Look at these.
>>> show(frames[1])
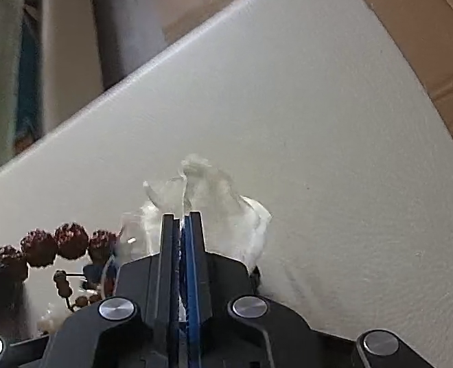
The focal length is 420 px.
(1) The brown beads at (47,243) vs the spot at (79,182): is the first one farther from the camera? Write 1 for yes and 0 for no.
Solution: 0
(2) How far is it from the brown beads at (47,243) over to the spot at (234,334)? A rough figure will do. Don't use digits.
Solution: fourteen centimetres
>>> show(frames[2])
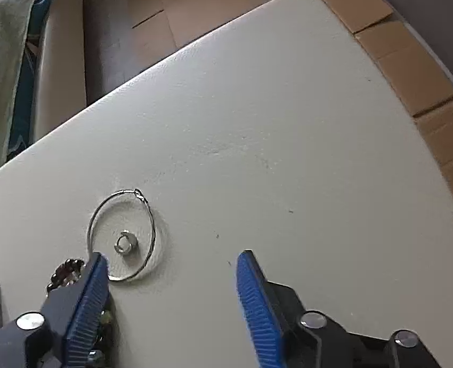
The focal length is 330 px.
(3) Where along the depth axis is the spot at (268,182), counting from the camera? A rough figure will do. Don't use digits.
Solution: fifteen centimetres
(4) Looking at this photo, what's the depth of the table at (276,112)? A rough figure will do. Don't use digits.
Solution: sixteen centimetres
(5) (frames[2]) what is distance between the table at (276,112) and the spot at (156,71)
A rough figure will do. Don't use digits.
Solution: nine centimetres
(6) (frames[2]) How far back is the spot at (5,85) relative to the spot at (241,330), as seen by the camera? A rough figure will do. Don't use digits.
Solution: thirty-five centimetres
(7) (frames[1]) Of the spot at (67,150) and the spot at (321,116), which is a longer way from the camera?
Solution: the spot at (67,150)
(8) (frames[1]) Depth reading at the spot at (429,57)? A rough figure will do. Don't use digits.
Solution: sixty-one centimetres
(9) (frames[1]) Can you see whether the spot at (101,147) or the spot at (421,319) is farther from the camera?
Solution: the spot at (101,147)
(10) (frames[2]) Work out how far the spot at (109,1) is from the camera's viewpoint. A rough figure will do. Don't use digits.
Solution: one hundred twelve centimetres
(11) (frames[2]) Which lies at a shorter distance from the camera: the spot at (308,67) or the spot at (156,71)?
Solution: the spot at (308,67)
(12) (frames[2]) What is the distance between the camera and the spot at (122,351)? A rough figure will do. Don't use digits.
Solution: fifteen centimetres
